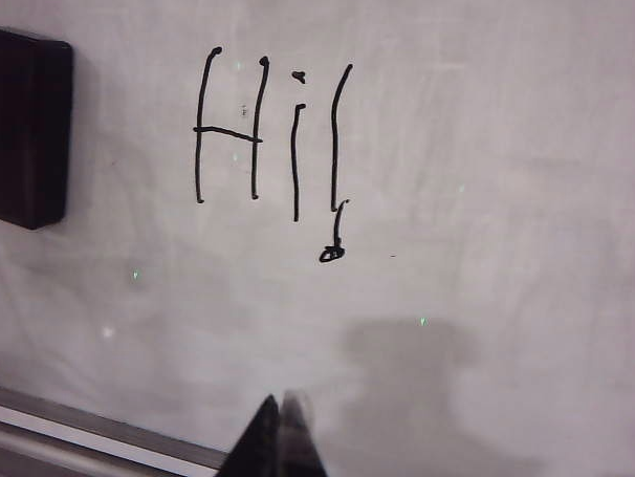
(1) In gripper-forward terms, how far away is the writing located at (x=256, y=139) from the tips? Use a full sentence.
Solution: The approach depth from the fingertips to the writing located at (x=256, y=139) is about 0.215 m.
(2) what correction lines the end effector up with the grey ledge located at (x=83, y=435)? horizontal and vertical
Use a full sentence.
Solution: The lateral and vertical move bringing the gripper in line with the grey ledge located at (x=83, y=435) is 0.192 m to the left and 0.278 m down.
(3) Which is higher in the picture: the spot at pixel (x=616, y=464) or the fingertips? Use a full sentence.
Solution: In the picture, the fingertips appear higher than the spot at pixel (x=616, y=464).
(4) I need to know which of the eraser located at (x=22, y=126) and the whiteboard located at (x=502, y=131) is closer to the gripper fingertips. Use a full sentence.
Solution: Comparing the eraser located at (x=22, y=126) with the whiteboard located at (x=502, y=131), the fingertips are nearer to the whiteboard.
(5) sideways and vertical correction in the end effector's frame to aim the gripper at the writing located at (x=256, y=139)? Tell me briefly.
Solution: Shift 0.035 m to the left and 0.028 m down.
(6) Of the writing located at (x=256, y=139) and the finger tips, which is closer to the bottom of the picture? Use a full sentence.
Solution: The finger tips are nearer the bottom of the picture than the writing located at (x=256, y=139).
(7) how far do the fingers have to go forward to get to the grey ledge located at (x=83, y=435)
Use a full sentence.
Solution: The approach depth from the fingertips to the grey ledge located at (x=83, y=435) is about 0.183 m.
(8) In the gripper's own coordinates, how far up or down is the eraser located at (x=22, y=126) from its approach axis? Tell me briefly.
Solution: It's 0.022 m down in the gripper's frame.
